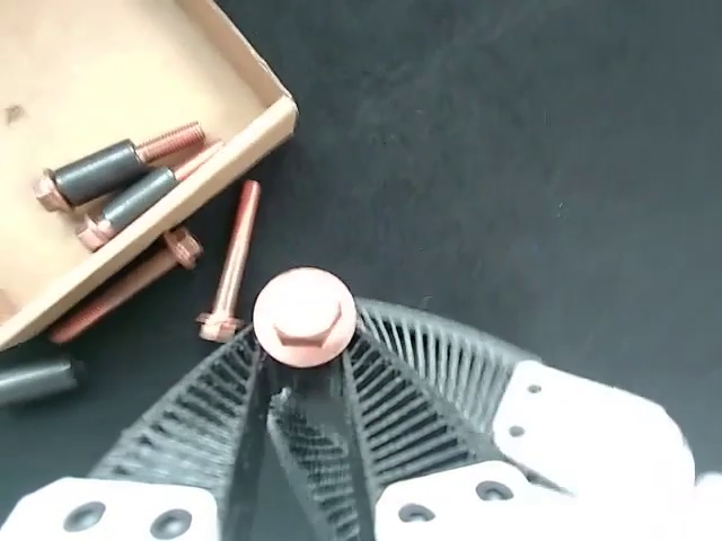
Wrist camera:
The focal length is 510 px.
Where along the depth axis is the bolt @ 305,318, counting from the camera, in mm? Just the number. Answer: 111
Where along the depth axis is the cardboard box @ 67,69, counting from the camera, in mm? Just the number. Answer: 213
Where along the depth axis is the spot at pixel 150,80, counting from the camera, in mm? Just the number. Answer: 218
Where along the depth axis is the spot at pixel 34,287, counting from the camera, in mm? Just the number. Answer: 215
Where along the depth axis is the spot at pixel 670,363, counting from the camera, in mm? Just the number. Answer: 270
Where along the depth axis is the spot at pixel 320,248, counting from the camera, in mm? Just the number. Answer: 240
